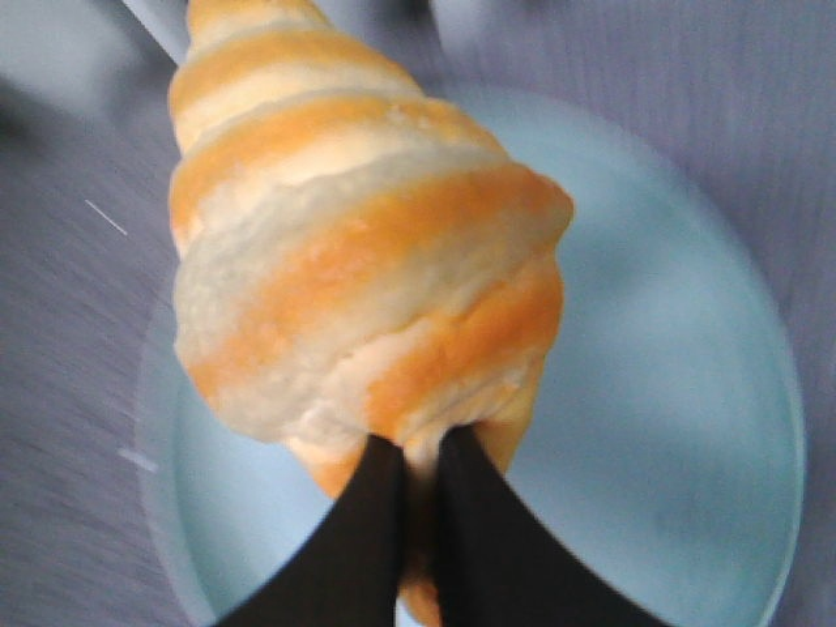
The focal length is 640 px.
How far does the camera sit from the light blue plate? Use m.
0.209
